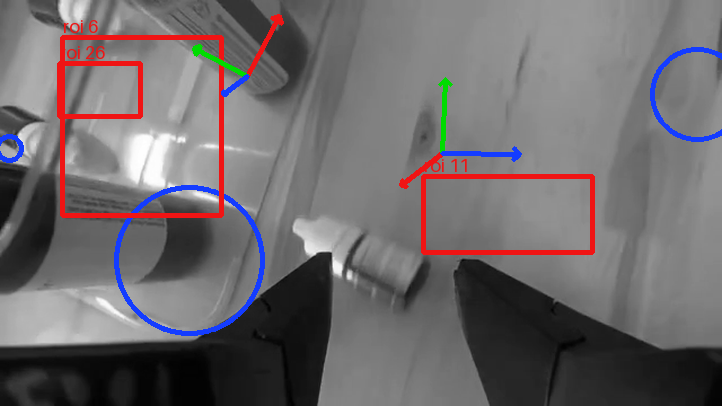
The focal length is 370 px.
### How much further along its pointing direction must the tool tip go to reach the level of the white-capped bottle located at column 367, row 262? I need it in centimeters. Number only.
1.8

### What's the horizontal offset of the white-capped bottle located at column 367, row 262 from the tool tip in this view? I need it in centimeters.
left 0.9

